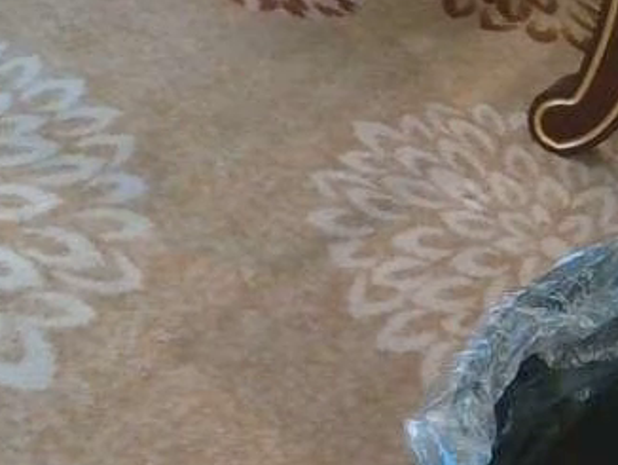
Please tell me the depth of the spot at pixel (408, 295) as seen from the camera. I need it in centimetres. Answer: It's roughly 59.8 centimetres from the lens.
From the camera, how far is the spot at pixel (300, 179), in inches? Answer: It's 26.7 inches away.
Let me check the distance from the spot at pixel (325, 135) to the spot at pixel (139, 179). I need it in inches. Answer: I get 7.3 inches.
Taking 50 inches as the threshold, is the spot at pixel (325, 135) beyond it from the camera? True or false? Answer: False
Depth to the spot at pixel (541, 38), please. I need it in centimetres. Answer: Estimated at 96.7 centimetres.
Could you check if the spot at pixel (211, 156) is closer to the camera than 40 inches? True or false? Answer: True
